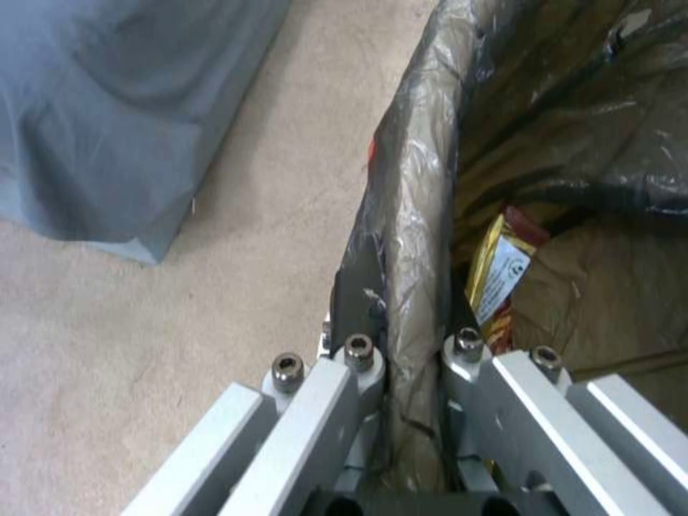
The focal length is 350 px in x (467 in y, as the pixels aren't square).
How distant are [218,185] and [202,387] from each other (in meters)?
0.279

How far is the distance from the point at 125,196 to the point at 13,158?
0.336 feet

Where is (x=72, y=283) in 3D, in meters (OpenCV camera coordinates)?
(-0.463, 0.027, 0.587)

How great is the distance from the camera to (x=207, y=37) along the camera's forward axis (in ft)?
1.680

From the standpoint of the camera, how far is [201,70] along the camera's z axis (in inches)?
20.02

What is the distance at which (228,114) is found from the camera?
0.638 m

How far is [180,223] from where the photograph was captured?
605 mm

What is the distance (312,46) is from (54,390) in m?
0.663

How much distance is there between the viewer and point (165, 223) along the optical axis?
563mm

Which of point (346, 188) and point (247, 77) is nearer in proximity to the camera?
point (346, 188)

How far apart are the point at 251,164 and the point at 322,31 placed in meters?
0.310

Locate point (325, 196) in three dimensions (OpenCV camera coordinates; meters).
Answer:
(-0.034, -0.085, 0.600)

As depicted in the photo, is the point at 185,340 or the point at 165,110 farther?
the point at 185,340

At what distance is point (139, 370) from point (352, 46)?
1.999ft

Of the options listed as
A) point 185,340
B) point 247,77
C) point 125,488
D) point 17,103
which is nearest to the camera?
point 17,103

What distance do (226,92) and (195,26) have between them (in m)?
0.103

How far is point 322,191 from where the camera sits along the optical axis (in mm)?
605

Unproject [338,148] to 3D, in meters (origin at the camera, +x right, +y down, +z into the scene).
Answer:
(-0.012, -0.155, 0.638)

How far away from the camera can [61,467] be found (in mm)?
466

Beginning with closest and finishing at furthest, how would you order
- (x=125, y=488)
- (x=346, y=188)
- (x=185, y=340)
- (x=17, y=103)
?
(x=17, y=103) → (x=125, y=488) → (x=185, y=340) → (x=346, y=188)

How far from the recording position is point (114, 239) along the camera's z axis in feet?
1.467

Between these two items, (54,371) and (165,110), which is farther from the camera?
(54,371)

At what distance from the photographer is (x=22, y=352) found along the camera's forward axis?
545 mm
